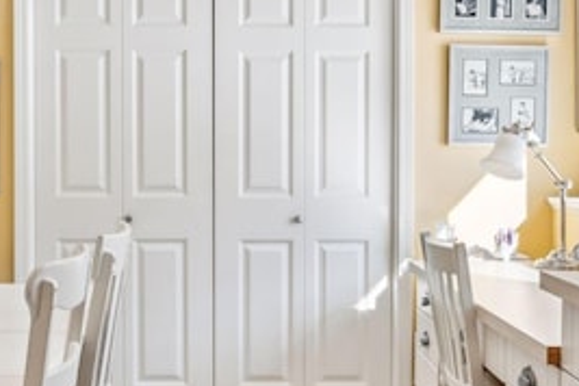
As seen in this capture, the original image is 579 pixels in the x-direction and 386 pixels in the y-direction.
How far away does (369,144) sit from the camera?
3592 mm

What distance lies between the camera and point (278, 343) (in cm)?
360

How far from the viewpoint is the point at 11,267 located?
3.46 metres

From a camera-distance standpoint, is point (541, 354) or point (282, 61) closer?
point (541, 354)

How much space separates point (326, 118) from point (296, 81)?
20 cm

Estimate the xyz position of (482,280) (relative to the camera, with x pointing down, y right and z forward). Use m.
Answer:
(0.30, 0.67, 3.00)

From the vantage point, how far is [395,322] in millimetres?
3623

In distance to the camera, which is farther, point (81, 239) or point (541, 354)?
point (81, 239)

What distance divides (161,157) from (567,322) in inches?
81.0

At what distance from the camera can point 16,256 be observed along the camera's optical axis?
343cm

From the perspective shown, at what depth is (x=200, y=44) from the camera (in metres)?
3.50

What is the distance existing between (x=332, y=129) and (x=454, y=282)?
3.95ft

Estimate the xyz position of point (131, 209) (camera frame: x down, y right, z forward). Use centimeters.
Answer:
(7, -68, 351)

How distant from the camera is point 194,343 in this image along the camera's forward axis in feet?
11.7

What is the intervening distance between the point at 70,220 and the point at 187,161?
0.56m

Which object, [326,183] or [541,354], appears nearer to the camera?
[541,354]

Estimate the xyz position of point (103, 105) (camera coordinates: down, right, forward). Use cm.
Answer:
(-37, -79, 347)

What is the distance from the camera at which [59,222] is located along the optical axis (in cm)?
350

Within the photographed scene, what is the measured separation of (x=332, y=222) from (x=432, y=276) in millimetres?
979

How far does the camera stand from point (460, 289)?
2.44 m

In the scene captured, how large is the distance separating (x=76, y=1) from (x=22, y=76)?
40 centimetres
